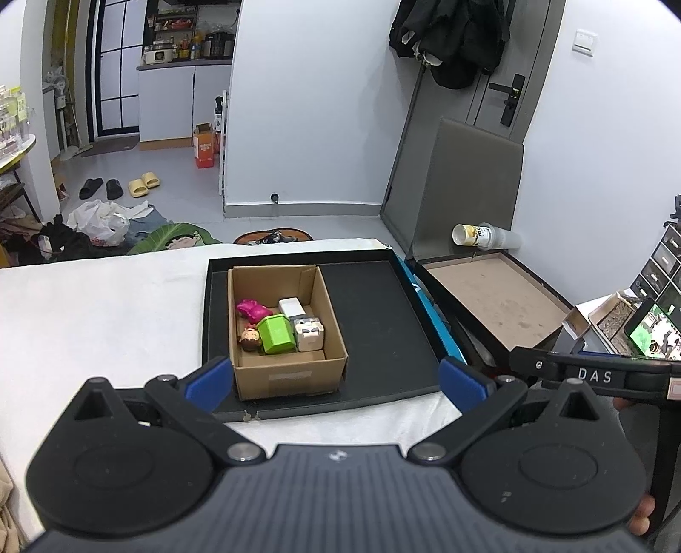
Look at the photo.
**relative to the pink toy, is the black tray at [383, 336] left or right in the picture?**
Right.

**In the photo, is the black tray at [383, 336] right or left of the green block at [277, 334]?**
Right.

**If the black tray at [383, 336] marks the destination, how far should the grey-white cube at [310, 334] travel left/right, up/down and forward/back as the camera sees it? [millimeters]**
132mm to the right; 19mm down; 88mm forward.

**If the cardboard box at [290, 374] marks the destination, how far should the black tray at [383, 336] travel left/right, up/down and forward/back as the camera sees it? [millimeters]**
152mm to the left; 22mm down; 180mm back.

